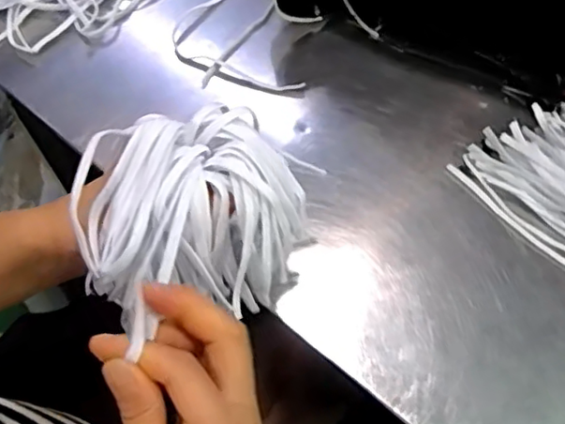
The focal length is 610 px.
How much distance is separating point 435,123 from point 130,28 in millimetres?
294

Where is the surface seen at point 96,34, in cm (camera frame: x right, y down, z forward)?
(-17.2, -16.4, 56.0)

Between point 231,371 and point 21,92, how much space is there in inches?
14.77

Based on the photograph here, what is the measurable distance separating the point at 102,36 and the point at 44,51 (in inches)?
2.13

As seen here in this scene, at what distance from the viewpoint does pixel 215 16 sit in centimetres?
57.4

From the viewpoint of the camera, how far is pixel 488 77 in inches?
21.27

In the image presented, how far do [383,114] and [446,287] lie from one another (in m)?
0.155

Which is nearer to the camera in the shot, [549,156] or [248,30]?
[549,156]

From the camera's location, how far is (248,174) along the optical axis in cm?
34.0

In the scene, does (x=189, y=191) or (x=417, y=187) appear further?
(x=417, y=187)

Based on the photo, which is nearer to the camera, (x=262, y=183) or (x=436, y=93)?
(x=262, y=183)

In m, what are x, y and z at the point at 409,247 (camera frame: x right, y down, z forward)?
(0.099, 0.027, 0.477)

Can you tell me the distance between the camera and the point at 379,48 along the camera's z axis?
22.26 inches

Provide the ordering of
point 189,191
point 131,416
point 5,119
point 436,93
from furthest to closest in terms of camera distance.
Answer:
point 5,119 > point 436,93 > point 189,191 > point 131,416

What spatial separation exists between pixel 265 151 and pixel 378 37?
0.263m

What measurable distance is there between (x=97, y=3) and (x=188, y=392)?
17.00 inches

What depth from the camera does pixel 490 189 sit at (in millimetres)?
494

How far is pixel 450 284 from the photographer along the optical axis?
469 millimetres

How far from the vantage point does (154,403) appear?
26.8 centimetres

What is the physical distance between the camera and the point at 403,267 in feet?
1.547

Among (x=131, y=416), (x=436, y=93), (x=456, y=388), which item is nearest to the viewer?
(x=131, y=416)

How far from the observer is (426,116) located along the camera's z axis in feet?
1.723

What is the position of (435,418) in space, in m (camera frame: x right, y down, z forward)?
(0.106, 0.143, 0.425)
